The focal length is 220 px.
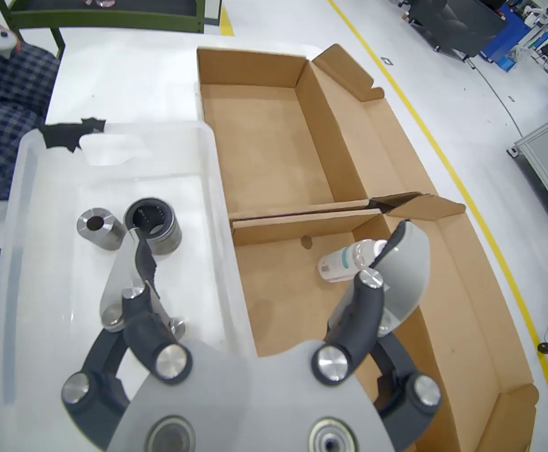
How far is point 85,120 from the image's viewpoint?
0.206 metres

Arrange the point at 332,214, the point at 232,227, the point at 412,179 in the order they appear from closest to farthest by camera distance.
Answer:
the point at 232,227, the point at 332,214, the point at 412,179

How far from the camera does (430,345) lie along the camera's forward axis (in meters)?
0.261

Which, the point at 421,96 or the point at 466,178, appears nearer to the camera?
the point at 466,178

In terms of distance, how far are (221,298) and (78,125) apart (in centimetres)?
25.6

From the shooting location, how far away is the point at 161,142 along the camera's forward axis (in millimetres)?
253

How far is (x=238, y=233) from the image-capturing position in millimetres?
261

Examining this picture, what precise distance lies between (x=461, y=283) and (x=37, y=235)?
0.628 meters

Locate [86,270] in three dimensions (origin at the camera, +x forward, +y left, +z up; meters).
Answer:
(0.249, 0.233, -0.056)

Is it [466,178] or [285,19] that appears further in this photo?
[285,19]

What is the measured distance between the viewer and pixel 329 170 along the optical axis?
1.253ft

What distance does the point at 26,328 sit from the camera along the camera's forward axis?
0.688ft

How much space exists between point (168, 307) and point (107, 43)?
21.08 inches

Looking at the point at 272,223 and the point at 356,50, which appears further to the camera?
the point at 356,50

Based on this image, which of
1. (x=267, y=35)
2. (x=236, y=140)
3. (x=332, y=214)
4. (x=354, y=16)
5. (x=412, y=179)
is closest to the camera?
(x=332, y=214)

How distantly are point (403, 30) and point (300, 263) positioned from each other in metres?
3.719

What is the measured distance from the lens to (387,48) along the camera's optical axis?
2.112m

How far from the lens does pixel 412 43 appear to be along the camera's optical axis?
2.416m

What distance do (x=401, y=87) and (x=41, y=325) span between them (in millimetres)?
2532

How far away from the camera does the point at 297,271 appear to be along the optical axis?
317 mm

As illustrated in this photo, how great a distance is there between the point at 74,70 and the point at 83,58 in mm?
38

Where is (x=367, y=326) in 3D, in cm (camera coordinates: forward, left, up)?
(7.4, -3.1, -3.4)

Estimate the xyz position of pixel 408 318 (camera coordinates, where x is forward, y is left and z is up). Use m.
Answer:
(0.286, -0.173, -0.121)
